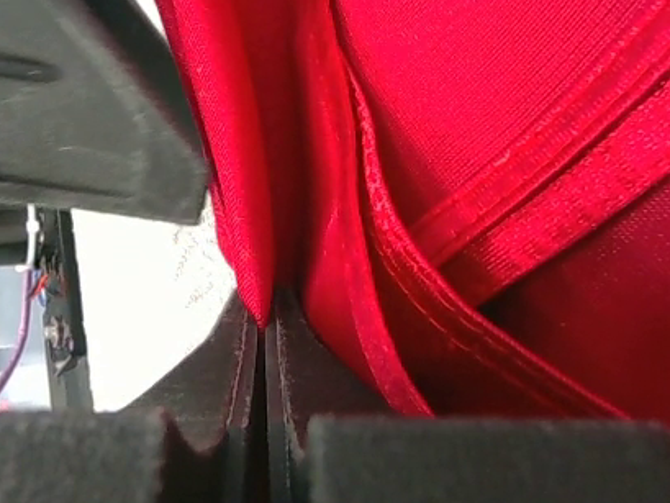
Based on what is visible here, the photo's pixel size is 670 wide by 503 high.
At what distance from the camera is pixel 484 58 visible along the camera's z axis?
0.332 feet

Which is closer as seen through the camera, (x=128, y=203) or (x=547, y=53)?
(x=547, y=53)

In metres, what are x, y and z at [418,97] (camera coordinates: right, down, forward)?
(0.014, -0.027, 0.112)

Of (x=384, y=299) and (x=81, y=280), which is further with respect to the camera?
(x=81, y=280)

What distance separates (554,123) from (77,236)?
1.021ft

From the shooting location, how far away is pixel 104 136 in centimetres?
11.0

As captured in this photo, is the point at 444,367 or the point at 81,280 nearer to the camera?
the point at 444,367

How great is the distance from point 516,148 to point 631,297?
0.084 feet

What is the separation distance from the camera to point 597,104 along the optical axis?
0.279 ft

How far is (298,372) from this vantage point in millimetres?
93

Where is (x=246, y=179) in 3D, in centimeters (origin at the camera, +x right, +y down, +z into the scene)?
(-1.6, -1.3, 11.8)

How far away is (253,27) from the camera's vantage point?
0.130 m

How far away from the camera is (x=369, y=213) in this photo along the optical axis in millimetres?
116

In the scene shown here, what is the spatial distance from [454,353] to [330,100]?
0.177 feet

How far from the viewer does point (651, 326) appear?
83mm

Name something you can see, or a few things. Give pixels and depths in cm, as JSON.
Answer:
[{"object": "napkin", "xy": [533, 13], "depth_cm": 9.4}]

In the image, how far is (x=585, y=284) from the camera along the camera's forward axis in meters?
0.090

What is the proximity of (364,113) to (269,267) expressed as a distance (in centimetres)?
3.4
